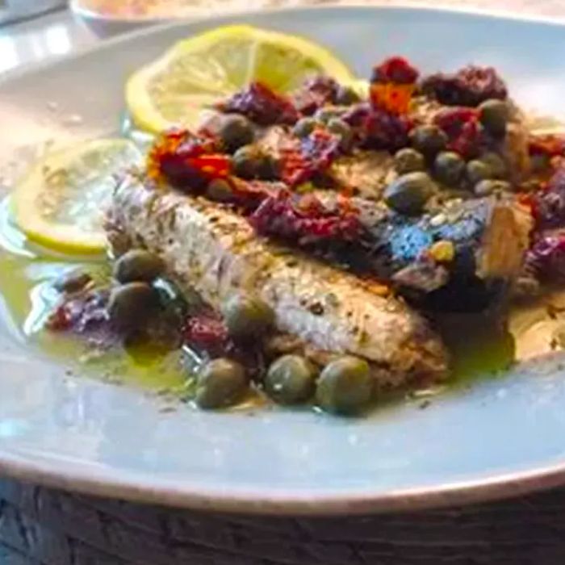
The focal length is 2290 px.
Which object, the grilled sardine fillet near <277, 280> or the lemon slice near <221, 73>, has more distance to the camera? Use a full sentence.
Comparing the grilled sardine fillet near <277, 280> with the lemon slice near <221, 73>, the object at greater depth is the lemon slice.
The green caper near <345, 386>: more than 200 mm from the lens or not? (yes/no)
Yes
Has pixel <519, 331> got more than 610 mm of space between it and the camera? (yes/no)
No
Tell me the distance from the camera to pixel <54, 467>. Give it in millimetres. Roughly is fine. Use a full sentence.
Pixel <54, 467> is at a depth of 352 mm.
